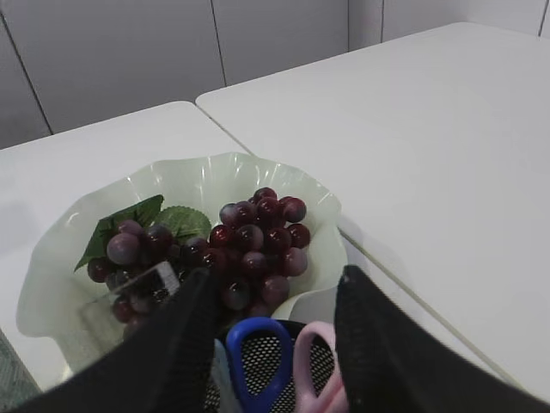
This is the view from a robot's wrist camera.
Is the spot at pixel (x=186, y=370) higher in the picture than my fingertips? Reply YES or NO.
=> NO.
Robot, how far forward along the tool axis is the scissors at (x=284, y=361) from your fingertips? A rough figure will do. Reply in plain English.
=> Along where the gripper points, the separation between its tips and the scissors at (x=284, y=361) is 2 cm.
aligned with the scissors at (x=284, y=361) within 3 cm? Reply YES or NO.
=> NO.
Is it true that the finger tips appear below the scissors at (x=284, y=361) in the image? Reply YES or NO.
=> NO.
